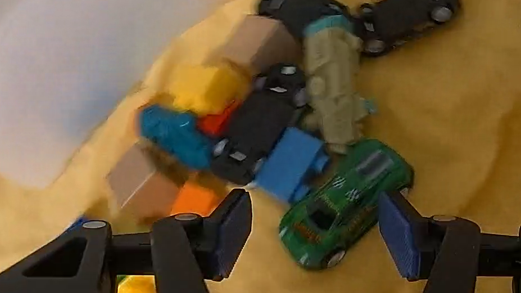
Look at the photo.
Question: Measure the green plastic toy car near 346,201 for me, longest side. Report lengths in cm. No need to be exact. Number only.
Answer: 6

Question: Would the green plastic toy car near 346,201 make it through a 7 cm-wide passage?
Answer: yes

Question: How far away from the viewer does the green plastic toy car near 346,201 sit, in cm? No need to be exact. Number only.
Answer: 16

